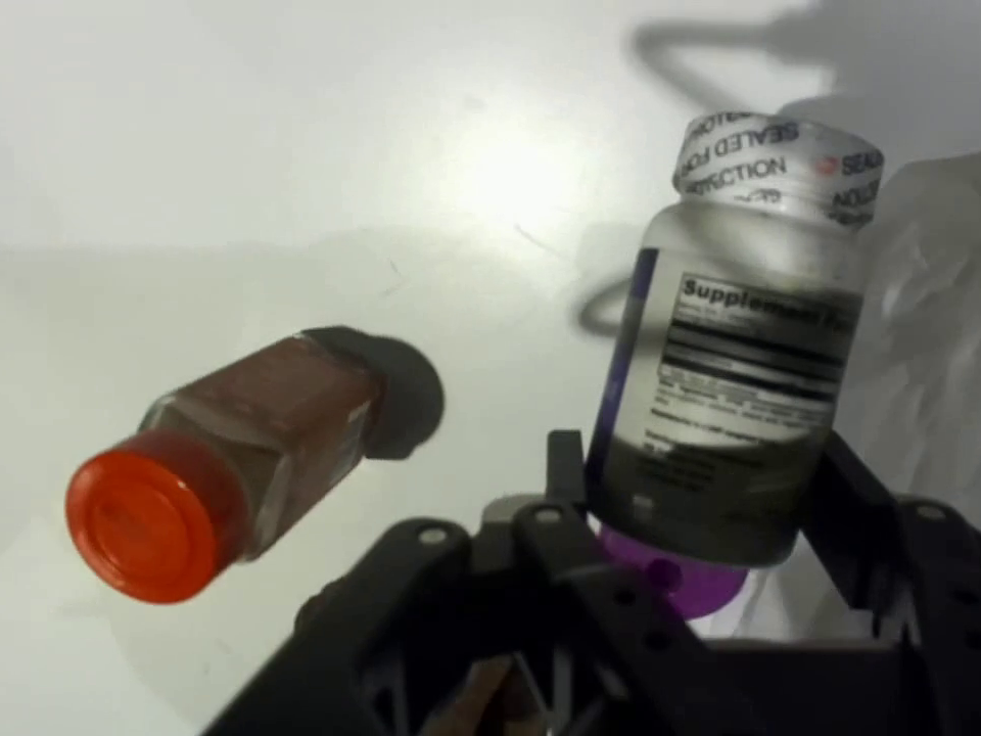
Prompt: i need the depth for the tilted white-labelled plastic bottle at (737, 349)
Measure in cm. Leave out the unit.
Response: 13.6

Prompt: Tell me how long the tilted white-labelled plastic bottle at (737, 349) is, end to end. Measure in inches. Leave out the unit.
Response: 3.3

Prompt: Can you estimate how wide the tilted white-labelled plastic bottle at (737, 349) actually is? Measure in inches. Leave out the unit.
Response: 1.7

